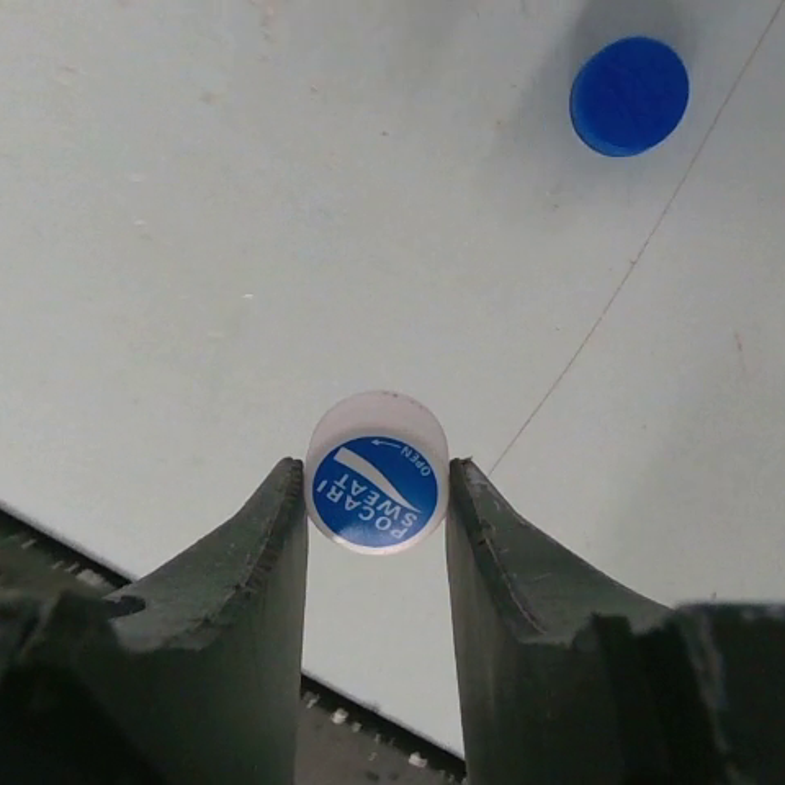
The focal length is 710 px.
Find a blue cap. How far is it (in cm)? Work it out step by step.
Position in the image: (628, 97)
Edge pixels: (571, 97), (687, 97)
Span in pixels = 687 - 571 = 116 px
True span ≈ 3.0 cm
Distance = focal length * true span / span in pixels = 710 * 3.0 / 116 = 18.4 cm
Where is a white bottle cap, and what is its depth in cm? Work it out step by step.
Position in the image: (378, 445)
Edge pixels: (376, 391), (376, 553)
Span in pixels = 553 - 391 = 162 px
True span ≈ 3.2 cm
Distance = focal length * true span / span in pixels = 710 * 3.2 / 162 = 14.0 cm
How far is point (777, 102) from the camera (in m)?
0.20
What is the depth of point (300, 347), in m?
0.23
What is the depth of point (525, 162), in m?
0.20
